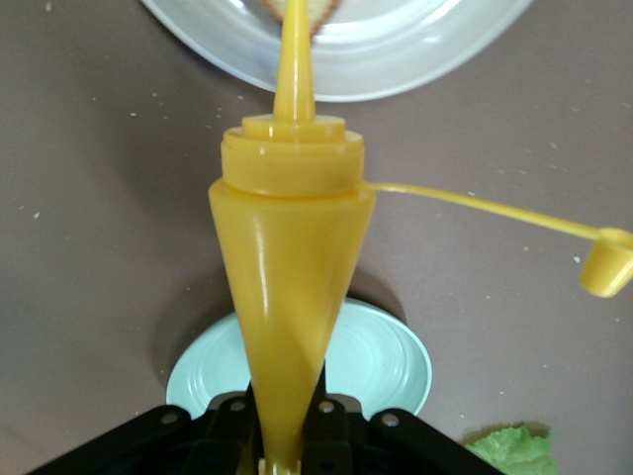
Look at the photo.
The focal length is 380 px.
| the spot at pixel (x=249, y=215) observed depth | 92 millimeters |
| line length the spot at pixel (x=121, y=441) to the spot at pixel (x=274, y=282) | 58 millimeters |
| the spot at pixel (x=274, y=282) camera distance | 98 millimeters |
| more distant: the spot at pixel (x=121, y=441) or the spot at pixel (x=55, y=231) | the spot at pixel (x=55, y=231) |
